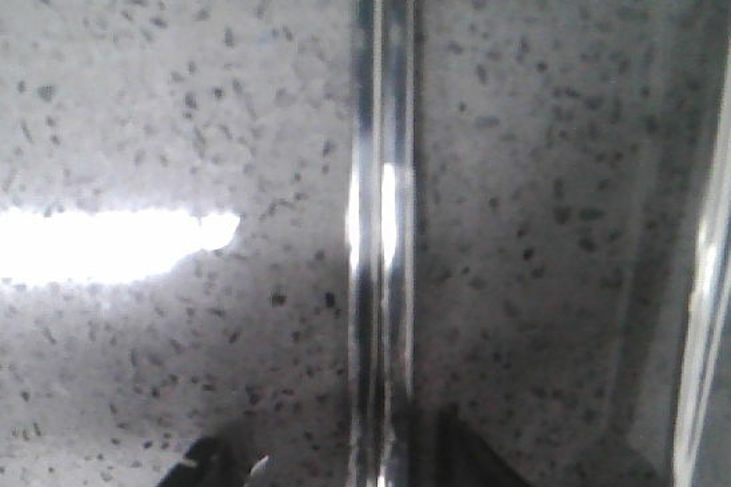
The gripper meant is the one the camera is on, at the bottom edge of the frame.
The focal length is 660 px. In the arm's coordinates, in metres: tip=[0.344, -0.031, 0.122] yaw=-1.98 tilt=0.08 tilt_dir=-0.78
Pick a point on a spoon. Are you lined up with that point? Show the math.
Spoon: pixel (711, 335)
Where the gripper would land: (341, 456)
Error right in the image ~ 0.068 m
Error up in the image ~ 0.023 m
Image right, in the arm's axes = (cos(yaw), sin(yaw)) = (cos(-1.98), sin(-1.98)) = (-0.398, -0.917)
Image up, in the arm's axes = (-sin(yaw), cos(yaw)) = (0.917, -0.398)
Move = error right * image right + error up * image up = 0.068 * (-0.398, -0.917) + 0.023 * (0.917, -0.398) = (-0.006, -0.072) m
Target = tip + move = (0.344, -0.031) + (-0.006, -0.072) = (0.338, -0.103) m
Length of the move = sqrt((-0.006)**2 + (-0.072)**2) = 0.072 m
Lined up (within 0.02 m)? 0.072 >= 0.02, so no
